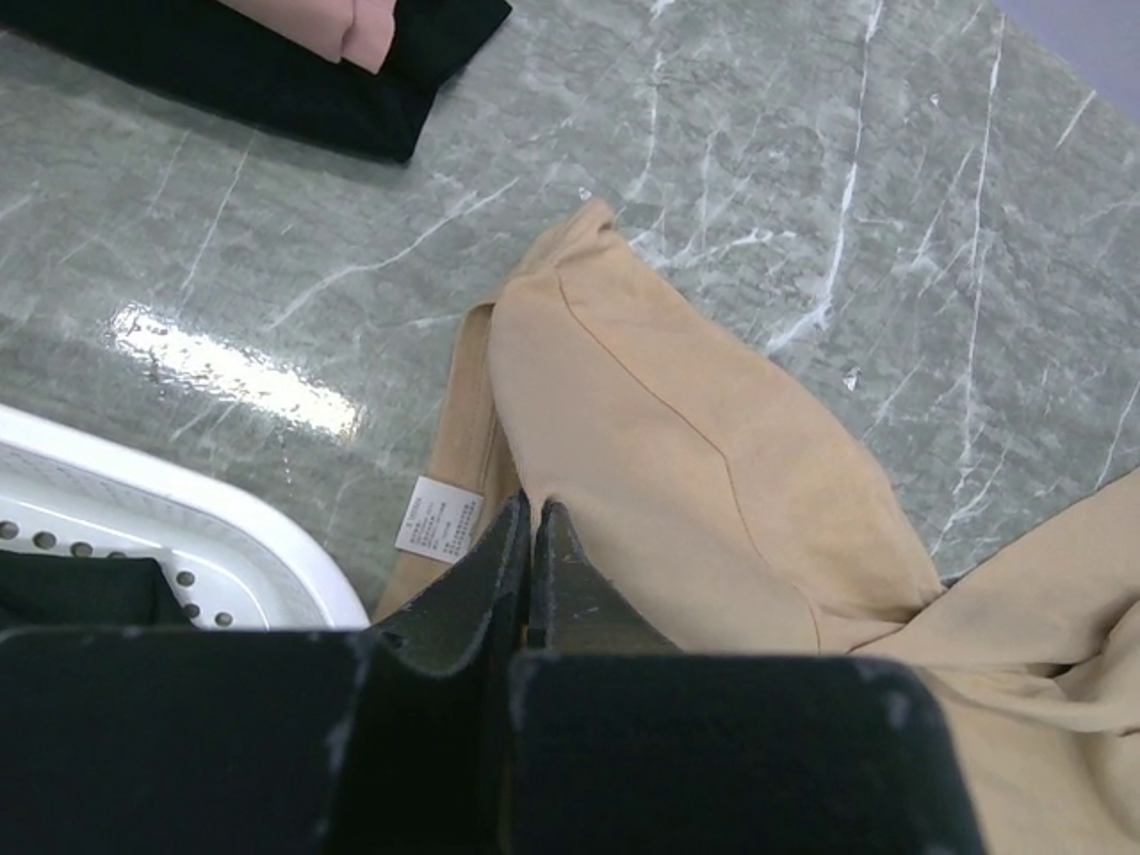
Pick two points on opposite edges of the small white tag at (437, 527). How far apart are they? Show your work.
True span ≈ 3.1 cm
Endpoints: (428, 557), (450, 487)
Span in pixels = √((450 − 428)² + (557 − 487)²) = 73 px
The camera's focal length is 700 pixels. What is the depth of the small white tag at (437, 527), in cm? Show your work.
Depth = focal length × true span ÷ span in pixels = 700 × 3.1 ÷ 73 = 29.7 cm
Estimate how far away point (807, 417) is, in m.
0.34
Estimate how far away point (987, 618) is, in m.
0.39
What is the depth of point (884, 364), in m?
0.39
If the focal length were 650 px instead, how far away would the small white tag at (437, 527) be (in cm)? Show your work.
Depth = focal length × true span ÷ span in pixels = 650 × 3.1 ÷ 73 = 27.6 cm
